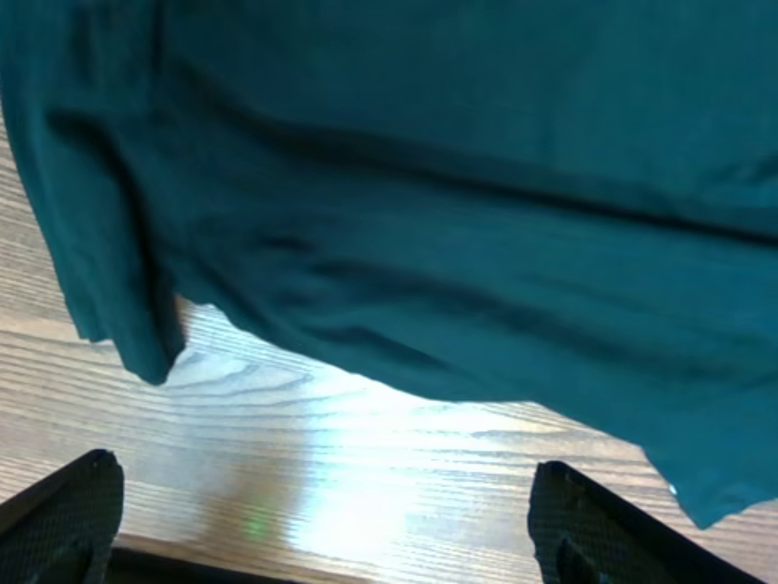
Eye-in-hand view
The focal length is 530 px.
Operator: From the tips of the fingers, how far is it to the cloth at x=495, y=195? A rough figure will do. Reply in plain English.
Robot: I'd put it at 17 cm.
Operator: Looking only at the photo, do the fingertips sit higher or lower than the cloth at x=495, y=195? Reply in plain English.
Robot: The fingertips are lower in the photo.
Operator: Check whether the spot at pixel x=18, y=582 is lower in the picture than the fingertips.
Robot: Yes.
